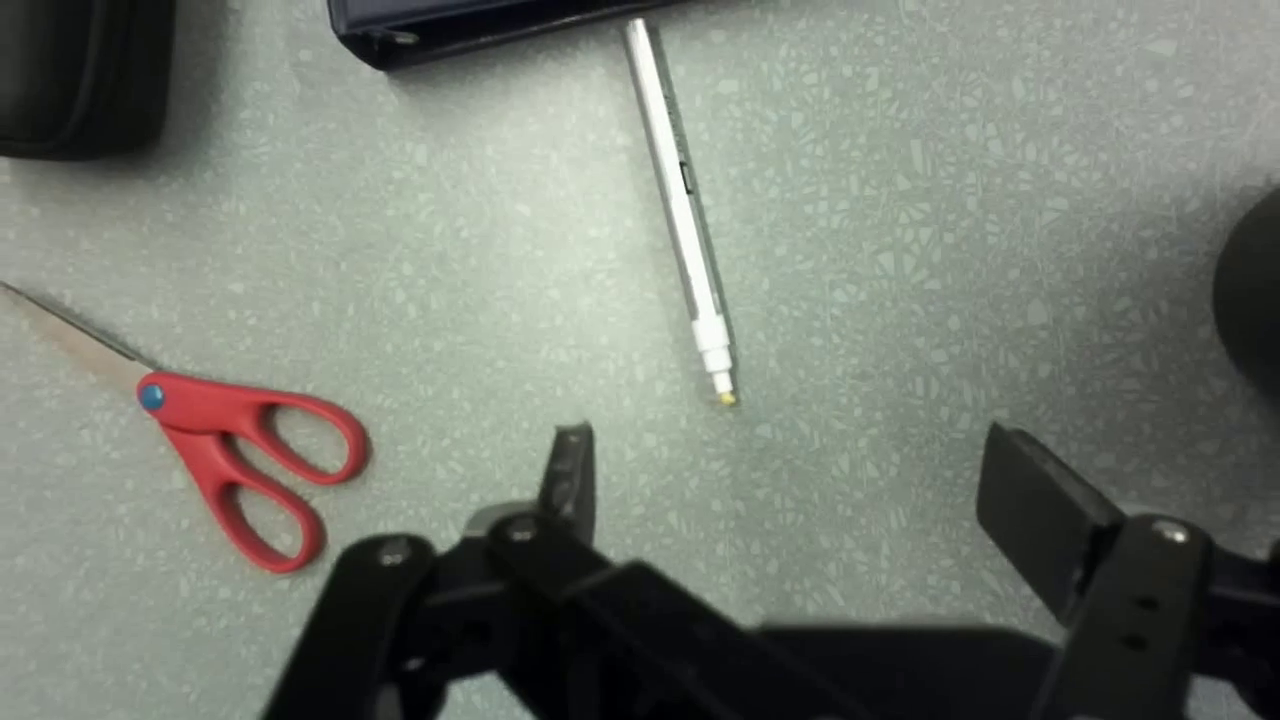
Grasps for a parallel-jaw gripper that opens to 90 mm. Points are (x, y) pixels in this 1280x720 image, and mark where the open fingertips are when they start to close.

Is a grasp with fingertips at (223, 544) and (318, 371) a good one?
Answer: Yes

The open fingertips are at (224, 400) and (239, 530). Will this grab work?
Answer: No

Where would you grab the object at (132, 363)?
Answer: [[166, 510], [256, 325]]

